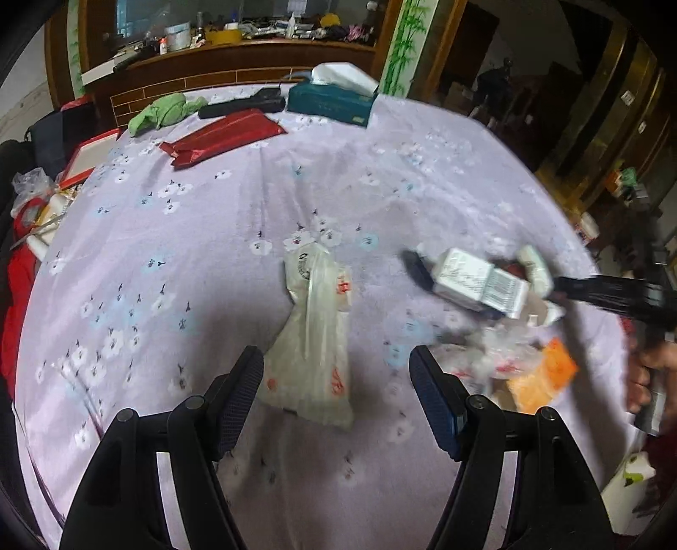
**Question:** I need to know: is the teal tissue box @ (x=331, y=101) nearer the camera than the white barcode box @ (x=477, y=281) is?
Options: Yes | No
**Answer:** No

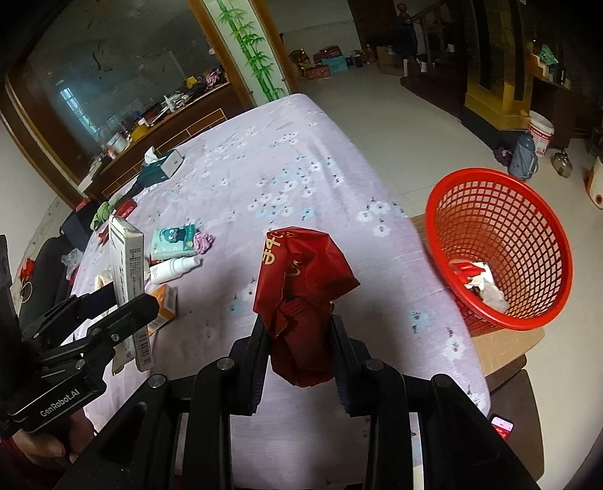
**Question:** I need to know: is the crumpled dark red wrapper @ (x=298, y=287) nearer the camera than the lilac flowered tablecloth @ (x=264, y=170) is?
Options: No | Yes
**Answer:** Yes

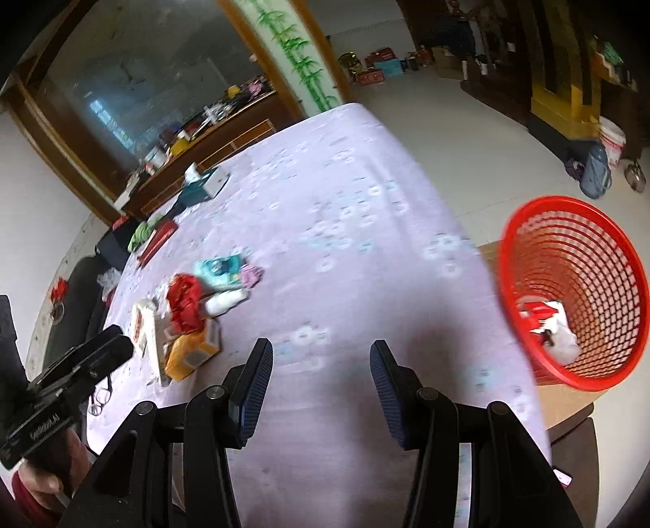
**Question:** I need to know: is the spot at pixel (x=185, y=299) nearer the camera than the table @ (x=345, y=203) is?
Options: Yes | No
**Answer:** Yes

